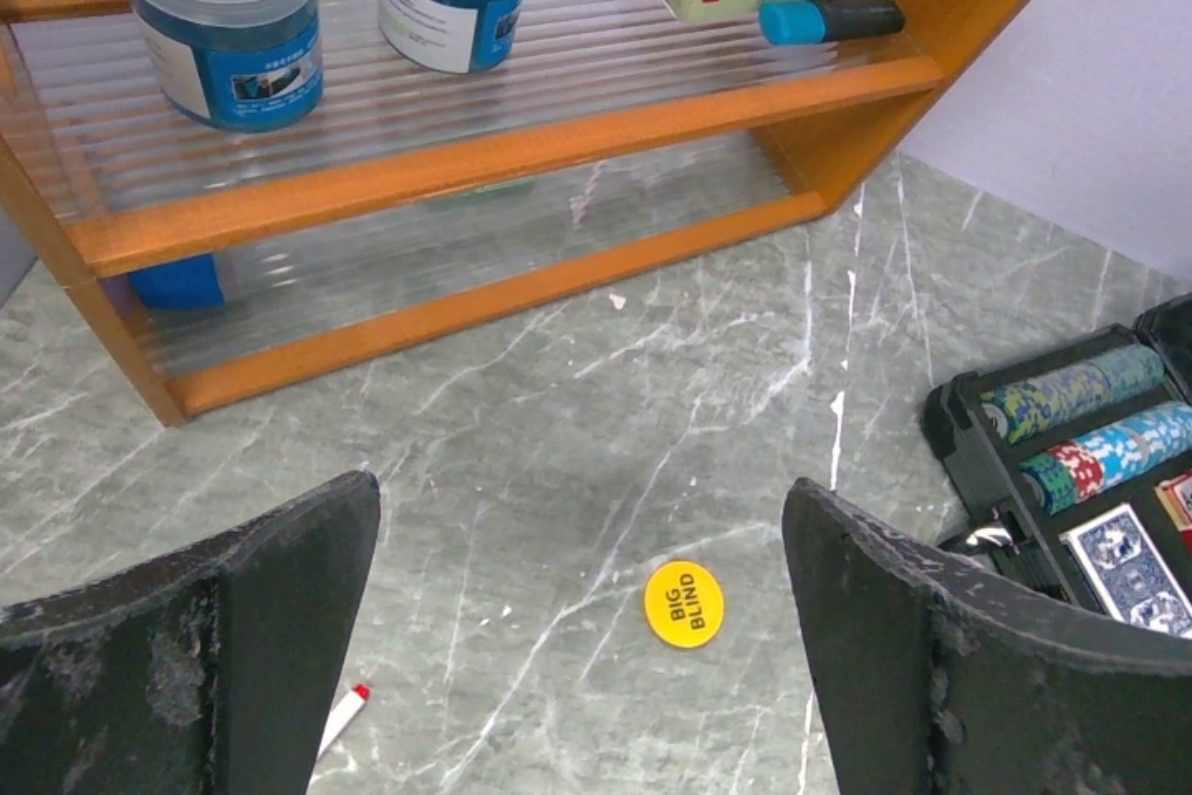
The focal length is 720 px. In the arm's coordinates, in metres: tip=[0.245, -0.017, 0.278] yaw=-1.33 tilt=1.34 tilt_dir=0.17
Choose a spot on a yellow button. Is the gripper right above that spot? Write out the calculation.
Yellow button: at (682, 597)
Spot straight below the gripper: (437, 639)
Offset right in the picture ≈ 0.139 m
Offset up in the picture ≈ 0.031 m
Picture right, in the arm's axes = (cos(yaw), sin(yaw)) = (cos(-1.33), sin(-1.33)) = (0.238, -0.971)
Picture up, in the arm's axes = (-sin(yaw), cos(yaw)) = (0.971, 0.238)
Move = offset right · picture right + offset up · picture up = 0.139 · (0.238, -0.971) + 0.031 · (0.971, 0.238) = (0.063, -0.128) m
Target = tip + move = (0.245, -0.017) + (0.063, -0.128) = (0.308, -0.145) m
Distance to move = √(0.063² + (-0.128)²) = 0.143 m
Lined up (within 0.02 m)? 0.143 ≥ 0.02, so no
